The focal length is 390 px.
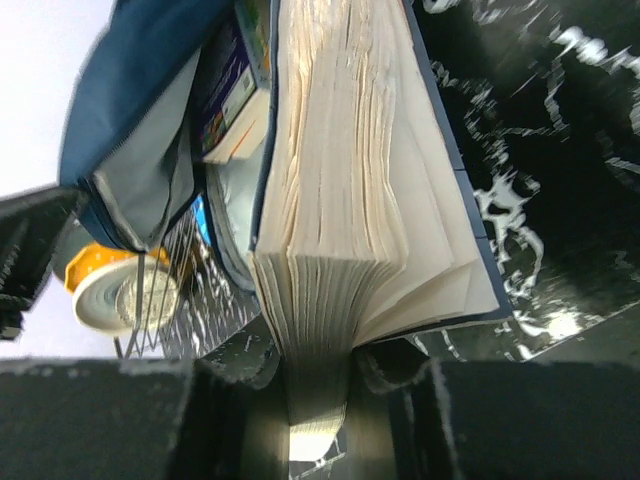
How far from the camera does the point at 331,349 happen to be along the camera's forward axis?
0.097 m

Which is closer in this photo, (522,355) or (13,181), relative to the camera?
(522,355)

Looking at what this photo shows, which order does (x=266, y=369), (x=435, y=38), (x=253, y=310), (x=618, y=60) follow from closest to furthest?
1. (x=266, y=369)
2. (x=618, y=60)
3. (x=435, y=38)
4. (x=253, y=310)

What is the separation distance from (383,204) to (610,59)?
7.90 inches

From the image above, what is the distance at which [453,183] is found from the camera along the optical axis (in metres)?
0.110

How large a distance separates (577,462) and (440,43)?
0.316m

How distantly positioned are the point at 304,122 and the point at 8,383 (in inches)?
3.16

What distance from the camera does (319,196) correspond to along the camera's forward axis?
9.0cm

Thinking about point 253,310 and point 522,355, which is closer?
point 522,355

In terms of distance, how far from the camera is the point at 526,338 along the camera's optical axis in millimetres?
252

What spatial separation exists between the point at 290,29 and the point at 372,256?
7.0 centimetres

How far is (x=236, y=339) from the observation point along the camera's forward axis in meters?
0.095

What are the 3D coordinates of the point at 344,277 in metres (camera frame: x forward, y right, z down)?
(0.087, 0.005, 0.007)

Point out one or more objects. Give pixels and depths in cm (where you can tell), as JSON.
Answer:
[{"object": "student bag", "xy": [141, 89], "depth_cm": 23.7}, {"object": "wire rack", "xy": [184, 281]}, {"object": "thick blue-covered book", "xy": [350, 180], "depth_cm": 9.4}, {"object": "black marbled counter", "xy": [540, 151], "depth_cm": 23.9}]

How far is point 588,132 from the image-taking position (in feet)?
0.715

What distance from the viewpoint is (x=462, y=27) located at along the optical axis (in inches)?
10.82

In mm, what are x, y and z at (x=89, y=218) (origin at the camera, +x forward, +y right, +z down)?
(269, -162, -18)

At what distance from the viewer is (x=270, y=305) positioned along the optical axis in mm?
89
